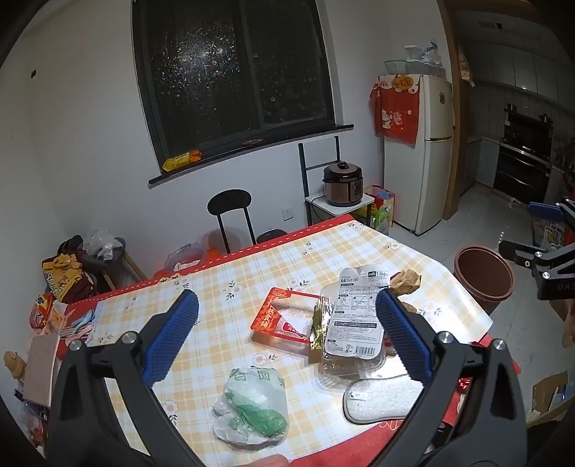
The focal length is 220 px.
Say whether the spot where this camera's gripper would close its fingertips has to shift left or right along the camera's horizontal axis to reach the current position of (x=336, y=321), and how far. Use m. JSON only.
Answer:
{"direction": "right", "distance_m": 0.090}

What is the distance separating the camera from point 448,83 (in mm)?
1123

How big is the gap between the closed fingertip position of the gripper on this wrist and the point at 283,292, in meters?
0.39

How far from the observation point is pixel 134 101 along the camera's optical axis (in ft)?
2.91

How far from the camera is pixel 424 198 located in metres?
1.54

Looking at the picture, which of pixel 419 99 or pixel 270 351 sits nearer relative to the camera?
pixel 270 351

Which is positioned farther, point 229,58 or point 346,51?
point 346,51

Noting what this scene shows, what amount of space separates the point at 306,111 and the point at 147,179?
1.28 meters

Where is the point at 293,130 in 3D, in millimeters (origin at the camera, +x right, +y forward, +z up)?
(43, 1566, 755)

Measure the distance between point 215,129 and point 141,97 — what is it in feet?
1.85

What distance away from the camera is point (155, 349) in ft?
0.21

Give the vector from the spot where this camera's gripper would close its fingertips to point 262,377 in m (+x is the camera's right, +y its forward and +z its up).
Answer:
(-0.042, 0.182, -0.213)

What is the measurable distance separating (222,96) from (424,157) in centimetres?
152.5

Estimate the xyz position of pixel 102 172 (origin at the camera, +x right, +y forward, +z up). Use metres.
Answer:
(-1.112, 0.950, 0.347)

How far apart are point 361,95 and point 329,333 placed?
187.0cm

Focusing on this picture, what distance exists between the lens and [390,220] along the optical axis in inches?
72.77

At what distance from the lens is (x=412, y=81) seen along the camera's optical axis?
114.9 cm

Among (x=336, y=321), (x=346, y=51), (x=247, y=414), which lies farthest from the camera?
(x=346, y=51)

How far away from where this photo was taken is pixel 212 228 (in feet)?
4.86

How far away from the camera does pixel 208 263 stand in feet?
2.36

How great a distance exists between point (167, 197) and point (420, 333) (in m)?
1.44

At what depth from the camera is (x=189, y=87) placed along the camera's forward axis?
3.614ft

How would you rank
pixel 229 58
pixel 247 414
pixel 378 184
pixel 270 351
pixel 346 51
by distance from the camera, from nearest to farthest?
pixel 247 414 < pixel 270 351 < pixel 229 58 < pixel 346 51 < pixel 378 184

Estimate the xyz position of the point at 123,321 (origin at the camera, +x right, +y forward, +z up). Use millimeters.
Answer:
(-520, 512, -289)

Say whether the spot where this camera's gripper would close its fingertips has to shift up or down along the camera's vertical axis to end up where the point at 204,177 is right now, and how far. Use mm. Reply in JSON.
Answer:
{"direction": "up", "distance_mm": 371}

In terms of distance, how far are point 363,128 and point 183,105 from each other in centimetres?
146.6

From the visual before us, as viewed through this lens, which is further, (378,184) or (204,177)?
(378,184)
